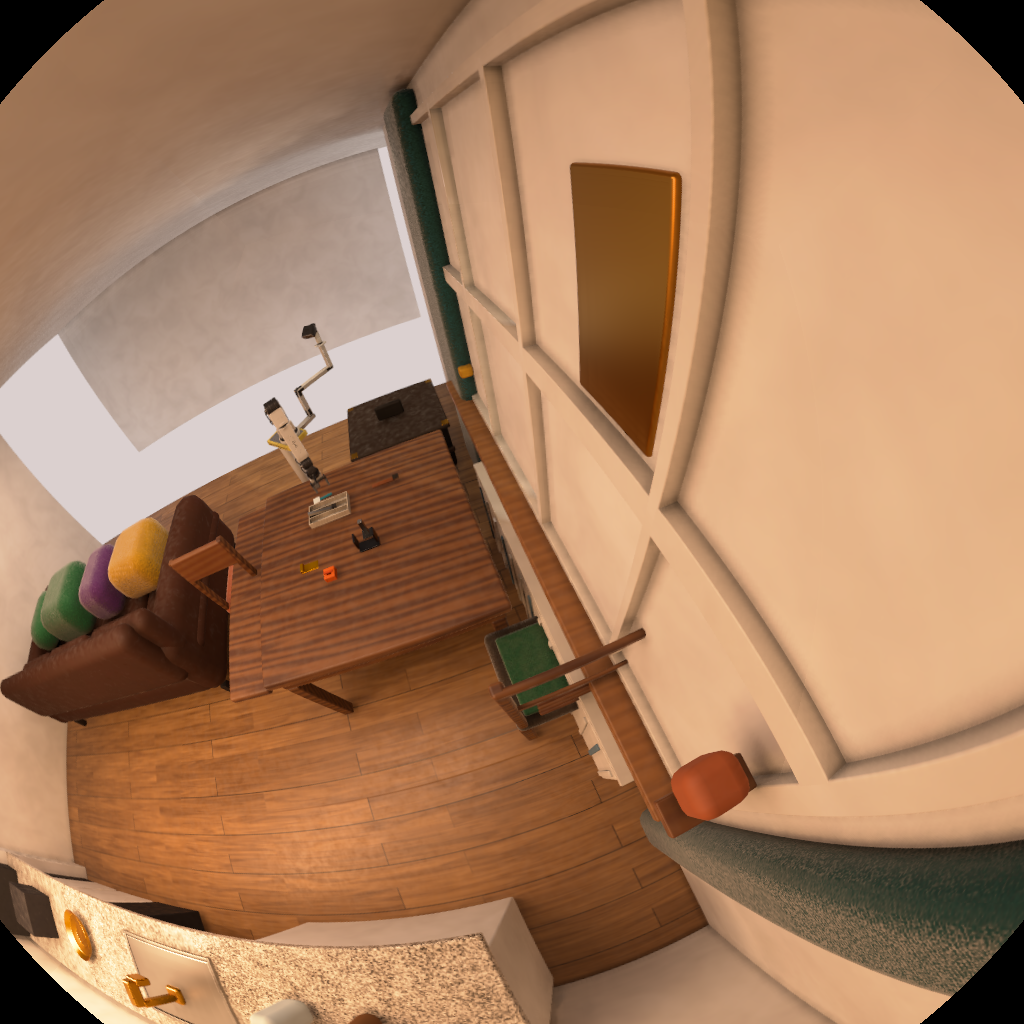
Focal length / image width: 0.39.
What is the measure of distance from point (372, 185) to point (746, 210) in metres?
5.478

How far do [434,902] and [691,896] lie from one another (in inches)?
51.85

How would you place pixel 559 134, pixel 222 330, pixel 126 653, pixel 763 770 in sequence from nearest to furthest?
pixel 559 134 → pixel 763 770 → pixel 126 653 → pixel 222 330

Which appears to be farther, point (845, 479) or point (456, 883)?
point (456, 883)

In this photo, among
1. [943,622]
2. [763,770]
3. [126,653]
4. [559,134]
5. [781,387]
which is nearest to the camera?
[943,622]

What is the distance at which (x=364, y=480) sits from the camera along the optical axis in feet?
6.910

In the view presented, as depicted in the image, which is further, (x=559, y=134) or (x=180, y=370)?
(x=180, y=370)

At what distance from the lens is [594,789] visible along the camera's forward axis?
1642 mm

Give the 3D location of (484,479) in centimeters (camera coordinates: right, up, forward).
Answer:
(-14.7, 17.4, 210.3)

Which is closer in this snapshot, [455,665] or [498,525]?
[498,525]

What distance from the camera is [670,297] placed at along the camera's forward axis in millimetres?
420

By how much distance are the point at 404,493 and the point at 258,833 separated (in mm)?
2372

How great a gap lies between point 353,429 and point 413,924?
10.746ft

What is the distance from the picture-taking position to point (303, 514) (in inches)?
79.10

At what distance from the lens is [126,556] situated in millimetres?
1809

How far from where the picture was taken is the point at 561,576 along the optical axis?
4.825 feet

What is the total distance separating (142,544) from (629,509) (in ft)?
10.040

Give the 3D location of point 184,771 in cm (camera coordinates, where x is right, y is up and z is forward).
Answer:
(-237.5, -188.2, 170.4)

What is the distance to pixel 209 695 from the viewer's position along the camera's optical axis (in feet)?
6.866

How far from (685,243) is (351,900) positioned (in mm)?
2831

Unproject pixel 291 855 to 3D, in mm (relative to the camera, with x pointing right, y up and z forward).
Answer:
(-1299, -2023, 1431)

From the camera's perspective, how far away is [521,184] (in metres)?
0.635

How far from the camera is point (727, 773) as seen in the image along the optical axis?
42.5cm
